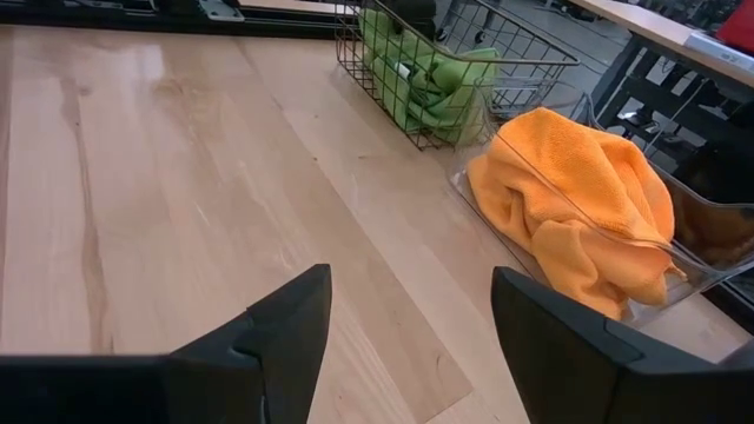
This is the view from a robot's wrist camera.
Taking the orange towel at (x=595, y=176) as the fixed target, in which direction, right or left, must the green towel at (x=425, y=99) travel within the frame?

Right.

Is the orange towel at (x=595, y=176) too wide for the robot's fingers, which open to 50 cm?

No.

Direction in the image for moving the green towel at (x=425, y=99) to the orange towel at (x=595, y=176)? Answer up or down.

Down.

